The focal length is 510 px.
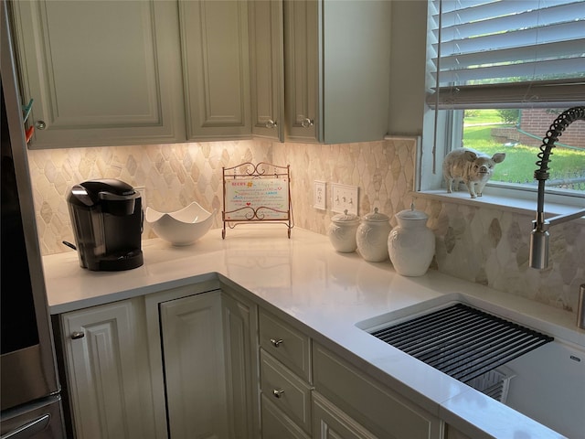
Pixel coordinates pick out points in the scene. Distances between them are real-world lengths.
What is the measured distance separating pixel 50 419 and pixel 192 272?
24.4 inches

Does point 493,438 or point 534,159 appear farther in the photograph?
point 534,159

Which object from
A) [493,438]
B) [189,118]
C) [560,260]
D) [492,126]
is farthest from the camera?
[189,118]

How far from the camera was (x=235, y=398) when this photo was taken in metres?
1.80

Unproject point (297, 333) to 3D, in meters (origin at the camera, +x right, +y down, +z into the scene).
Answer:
(0.01, 0.31, 1.37)

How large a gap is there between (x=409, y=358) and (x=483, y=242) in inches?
22.9

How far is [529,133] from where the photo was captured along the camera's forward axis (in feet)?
4.86

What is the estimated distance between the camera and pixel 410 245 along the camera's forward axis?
1585 millimetres

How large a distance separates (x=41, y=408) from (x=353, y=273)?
3.21 ft

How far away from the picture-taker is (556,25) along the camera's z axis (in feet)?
4.31

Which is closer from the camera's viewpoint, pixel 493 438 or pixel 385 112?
pixel 493 438

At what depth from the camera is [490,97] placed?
1480 millimetres

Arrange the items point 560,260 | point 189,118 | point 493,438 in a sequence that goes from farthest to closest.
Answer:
1. point 189,118
2. point 560,260
3. point 493,438

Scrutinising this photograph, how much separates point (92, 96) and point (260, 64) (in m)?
0.62

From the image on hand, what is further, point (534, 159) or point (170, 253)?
point (170, 253)

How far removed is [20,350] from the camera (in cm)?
120

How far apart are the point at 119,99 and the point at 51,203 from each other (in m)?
0.52

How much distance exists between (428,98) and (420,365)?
933 mm

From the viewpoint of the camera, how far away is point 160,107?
6.15 feet

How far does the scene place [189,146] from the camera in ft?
7.33

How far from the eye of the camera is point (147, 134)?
1.86 m

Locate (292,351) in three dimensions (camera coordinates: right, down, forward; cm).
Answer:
(0, 37, 141)

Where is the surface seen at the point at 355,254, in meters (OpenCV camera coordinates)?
(0.23, 0.13, 1.90)
